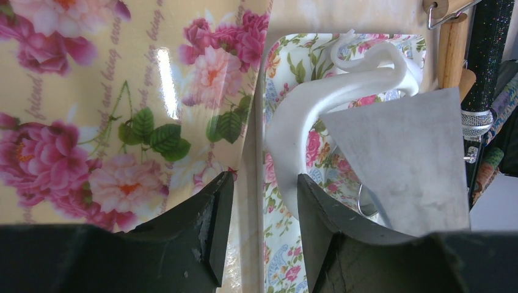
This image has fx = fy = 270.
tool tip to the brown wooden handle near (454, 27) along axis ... 19 cm
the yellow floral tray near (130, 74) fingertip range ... 8 cm
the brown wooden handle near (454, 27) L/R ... right
